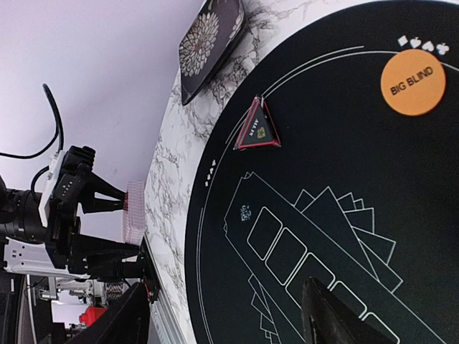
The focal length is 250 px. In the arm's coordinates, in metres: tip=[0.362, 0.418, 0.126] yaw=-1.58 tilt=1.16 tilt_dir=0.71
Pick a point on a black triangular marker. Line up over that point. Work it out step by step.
Black triangular marker: at (259, 132)
Spot straight below the gripper: (352, 266)
Error right in the image ≈ -0.084 m
Error up in the image ≈ 0.134 m
Image right, in the arm's axes = (cos(yaw), sin(yaw)) = (cos(-1.58), sin(-1.58)) = (-0.009, -1.000)
Image up, in the arm's axes = (-sin(yaw), cos(yaw)) = (1.000, -0.009)
Move = error right × image right + error up × image up = -0.084 × (-0.009, -1.000) + 0.134 × (1.000, -0.009) = (0.135, 0.083) m
Target = tip + move = (0.362, 0.418) + (0.135, 0.083) = (0.497, 0.501) m
Distance to move = √(0.135² + 0.083²) = 0.158 m
Lined up before moving (within 0.02 m)? 0.158 ≥ 0.02, so no
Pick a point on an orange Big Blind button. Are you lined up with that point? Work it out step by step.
Orange Big Blind button: at (413, 79)
Spot straight below the gripper: (352, 266)
Error right in the image ≈ 0.074 m
Error up in the image ≈ 0.115 m
Image right, in the arm's axes = (cos(yaw), sin(yaw)) = (cos(-1.58), sin(-1.58)) = (-0.009, -1.000)
Image up, in the arm's axes = (-sin(yaw), cos(yaw)) = (1.000, -0.009)
Move = error right × image right + error up × image up = 0.074 × (-0.009, -1.000) + 0.115 × (1.000, -0.009) = (0.114, -0.075) m
Target = tip + move = (0.362, 0.418) + (0.114, -0.075) = (0.476, 0.343) m
Distance to move = √(0.114² + (-0.075)²) = 0.136 m
Lined up (within 0.02 m)? 0.136 ≥ 0.02, so no
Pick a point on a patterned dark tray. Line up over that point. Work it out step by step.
Patterned dark tray: at (214, 34)
Spot straight below the gripper: (352, 266)
Error right in the image ≈ -0.171 m
Error up in the image ≈ 0.366 m
Image right, in the arm's axes = (cos(yaw), sin(yaw)) = (cos(-1.58), sin(-1.58)) = (-0.009, -1.000)
Image up, in the arm's axes = (-sin(yaw), cos(yaw)) = (1.000, -0.009)
Move = error right × image right + error up × image up = -0.171 × (-0.009, -1.000) + 0.366 × (1.000, -0.009) = (0.368, 0.168) m
Target = tip + move = (0.362, 0.418) + (0.368, 0.168) = (0.730, 0.586) m
Distance to move = √(0.368² + 0.168²) = 0.405 m
Lined up before moving (within 0.02 m)? 0.405 ≥ 0.02, so no
